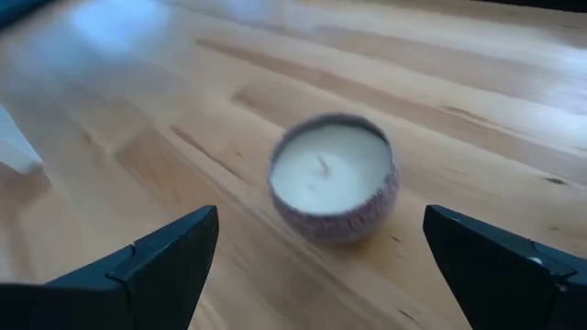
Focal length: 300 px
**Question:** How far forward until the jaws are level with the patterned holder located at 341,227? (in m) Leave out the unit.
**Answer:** 0.015

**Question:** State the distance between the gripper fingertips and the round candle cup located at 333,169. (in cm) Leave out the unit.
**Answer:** 3.7

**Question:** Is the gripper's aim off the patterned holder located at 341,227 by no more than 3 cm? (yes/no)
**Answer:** yes

